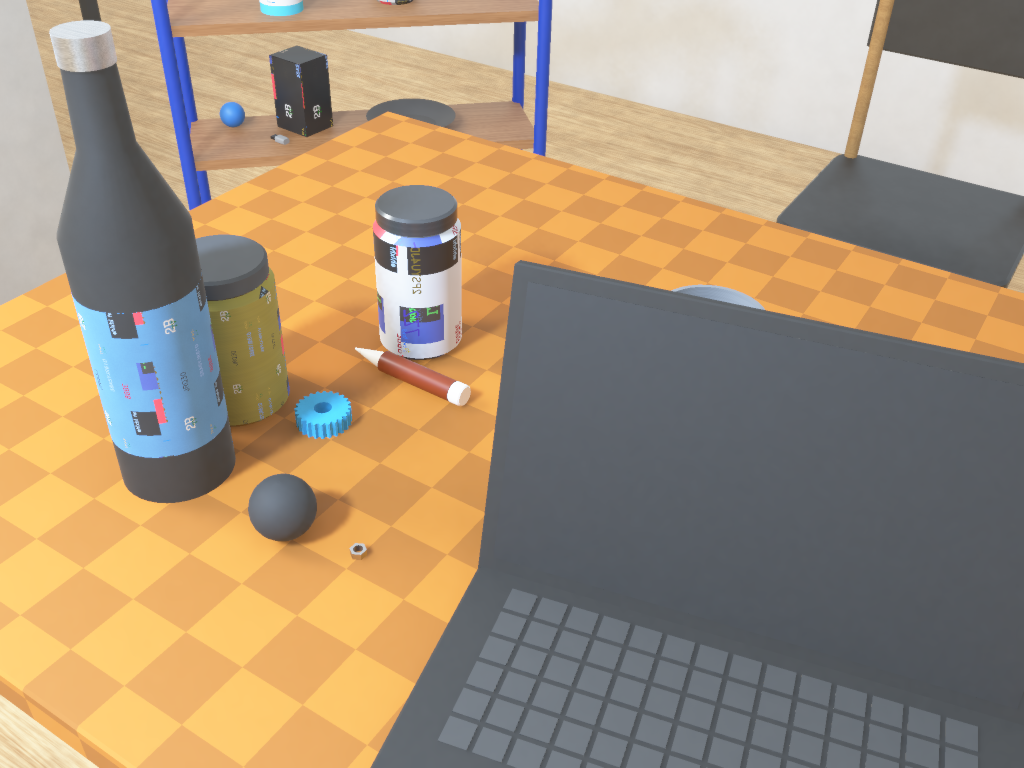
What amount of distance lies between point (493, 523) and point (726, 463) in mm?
147

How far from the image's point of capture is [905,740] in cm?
53.4

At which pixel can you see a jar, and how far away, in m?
(418, 271), 0.762 m

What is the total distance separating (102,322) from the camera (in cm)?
59.6

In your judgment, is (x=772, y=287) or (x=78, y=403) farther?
(x=772, y=287)

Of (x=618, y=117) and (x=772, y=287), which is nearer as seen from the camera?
(x=772, y=287)

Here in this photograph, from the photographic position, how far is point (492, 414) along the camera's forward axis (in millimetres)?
764

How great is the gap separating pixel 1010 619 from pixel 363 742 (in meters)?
0.343

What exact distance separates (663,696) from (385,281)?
0.380 metres

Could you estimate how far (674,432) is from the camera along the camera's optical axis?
554 millimetres

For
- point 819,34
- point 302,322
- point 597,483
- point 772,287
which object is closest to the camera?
point 597,483

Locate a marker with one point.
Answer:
(418, 376)

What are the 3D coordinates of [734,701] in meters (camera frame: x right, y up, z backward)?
(0.120, -0.171, -0.549)

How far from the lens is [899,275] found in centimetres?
94.4

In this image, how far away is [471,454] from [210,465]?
0.586 ft

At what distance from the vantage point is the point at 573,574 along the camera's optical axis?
0.604 meters

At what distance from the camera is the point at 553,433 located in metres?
0.579

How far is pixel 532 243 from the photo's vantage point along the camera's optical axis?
976mm

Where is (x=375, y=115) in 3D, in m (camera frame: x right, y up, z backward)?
(-0.241, 0.473, -1.798)
